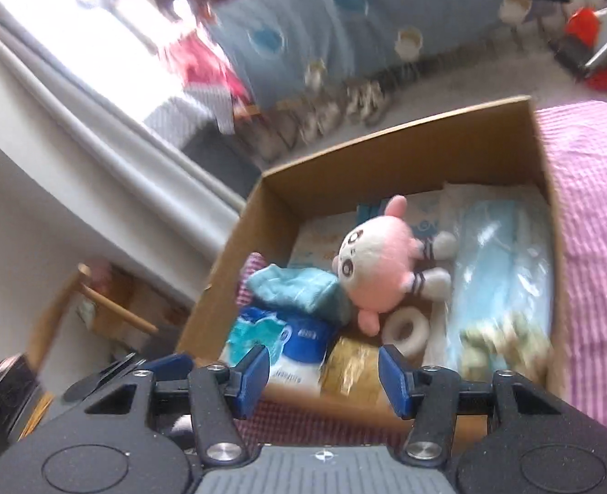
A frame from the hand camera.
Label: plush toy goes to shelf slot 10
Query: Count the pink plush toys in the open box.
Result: One plush toy
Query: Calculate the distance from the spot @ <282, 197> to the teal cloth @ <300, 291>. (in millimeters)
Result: 182
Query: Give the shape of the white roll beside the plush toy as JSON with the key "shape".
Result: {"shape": "ring"}
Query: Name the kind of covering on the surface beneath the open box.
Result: A checked cloth
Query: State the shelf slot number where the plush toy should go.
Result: Slot 10
